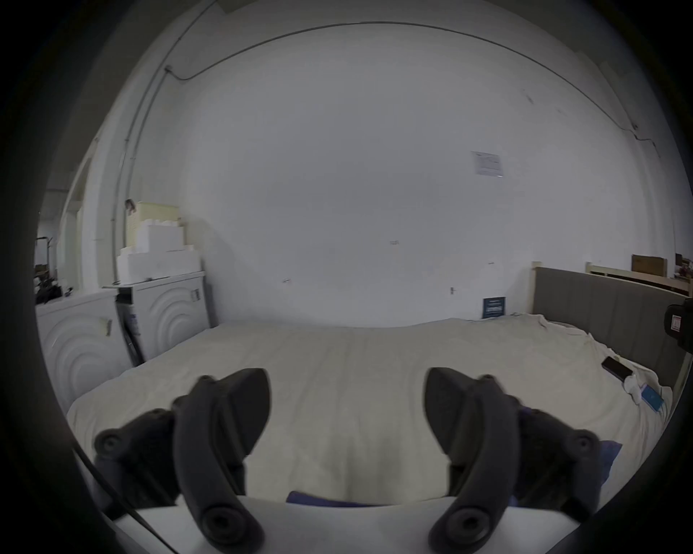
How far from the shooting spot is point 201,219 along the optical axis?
4.077ft

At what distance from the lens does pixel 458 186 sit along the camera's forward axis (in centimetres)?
101.6

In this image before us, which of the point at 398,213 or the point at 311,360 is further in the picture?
the point at 398,213

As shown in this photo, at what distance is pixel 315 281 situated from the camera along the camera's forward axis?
1185mm

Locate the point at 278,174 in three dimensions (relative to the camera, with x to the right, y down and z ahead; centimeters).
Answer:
(-43.0, -64.7, 113.5)

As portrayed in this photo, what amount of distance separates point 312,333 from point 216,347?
490 millimetres

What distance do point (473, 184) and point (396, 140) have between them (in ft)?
1.74

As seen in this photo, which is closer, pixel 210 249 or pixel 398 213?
pixel 398 213

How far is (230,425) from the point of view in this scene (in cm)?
5.8

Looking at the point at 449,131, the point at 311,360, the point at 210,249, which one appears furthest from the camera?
the point at 210,249

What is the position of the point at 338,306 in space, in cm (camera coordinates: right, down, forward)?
(-5.4, 16.8, 118.4)

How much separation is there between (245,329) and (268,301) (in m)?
0.25

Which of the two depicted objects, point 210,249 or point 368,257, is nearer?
point 368,257

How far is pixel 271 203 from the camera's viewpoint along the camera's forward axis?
1.16 metres

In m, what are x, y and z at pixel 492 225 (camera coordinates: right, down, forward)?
(0.880, -0.316, 1.013)

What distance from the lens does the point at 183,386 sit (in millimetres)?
474

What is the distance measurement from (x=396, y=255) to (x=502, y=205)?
77.7 centimetres

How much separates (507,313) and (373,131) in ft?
4.70

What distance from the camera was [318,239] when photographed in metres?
1.16

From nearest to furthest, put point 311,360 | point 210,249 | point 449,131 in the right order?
point 311,360 → point 449,131 → point 210,249

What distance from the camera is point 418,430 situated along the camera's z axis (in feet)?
1.21

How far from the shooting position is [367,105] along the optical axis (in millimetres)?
1005

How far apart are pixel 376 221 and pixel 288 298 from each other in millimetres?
692
